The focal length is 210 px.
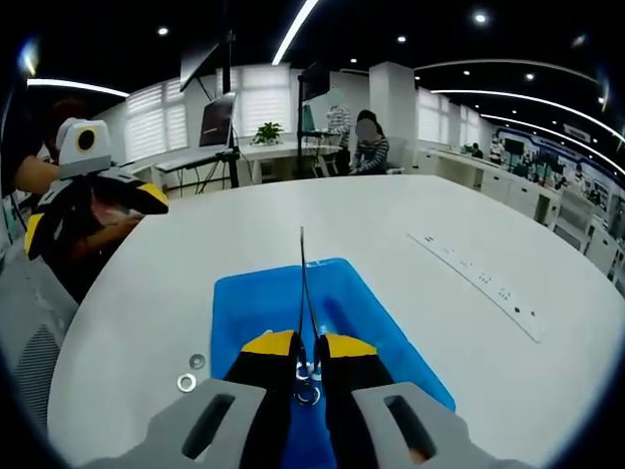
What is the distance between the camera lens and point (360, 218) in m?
0.406

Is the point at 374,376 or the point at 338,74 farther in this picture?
the point at 338,74

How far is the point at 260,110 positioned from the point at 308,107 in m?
2.534

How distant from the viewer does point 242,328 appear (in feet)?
0.569

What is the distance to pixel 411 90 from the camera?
10.122ft

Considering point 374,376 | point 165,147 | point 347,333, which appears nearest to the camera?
point 374,376

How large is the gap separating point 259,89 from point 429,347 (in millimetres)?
4417

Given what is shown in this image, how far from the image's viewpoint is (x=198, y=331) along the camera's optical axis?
0.562 feet

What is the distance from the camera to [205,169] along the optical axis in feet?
12.072

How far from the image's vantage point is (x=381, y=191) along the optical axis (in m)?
0.576

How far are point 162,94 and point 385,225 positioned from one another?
4.723 metres

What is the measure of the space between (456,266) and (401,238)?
0.353 ft

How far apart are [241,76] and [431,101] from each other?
14.176ft

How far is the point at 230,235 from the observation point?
354 mm

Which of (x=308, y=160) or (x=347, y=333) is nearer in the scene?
(x=347, y=333)

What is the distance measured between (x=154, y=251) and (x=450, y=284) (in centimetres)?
46.7

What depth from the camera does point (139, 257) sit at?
283 mm

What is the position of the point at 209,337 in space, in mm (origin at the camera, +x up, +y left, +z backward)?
(-97, 98, -166)

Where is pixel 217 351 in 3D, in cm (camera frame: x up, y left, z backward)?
(-7.3, 5.9, -10.8)

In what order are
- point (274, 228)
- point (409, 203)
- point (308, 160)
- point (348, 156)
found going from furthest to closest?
point (348, 156)
point (308, 160)
point (409, 203)
point (274, 228)

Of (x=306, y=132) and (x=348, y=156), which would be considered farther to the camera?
(x=348, y=156)

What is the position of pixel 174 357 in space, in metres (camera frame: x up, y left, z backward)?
(-0.112, 0.127, -0.139)

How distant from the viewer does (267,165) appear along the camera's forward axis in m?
3.152
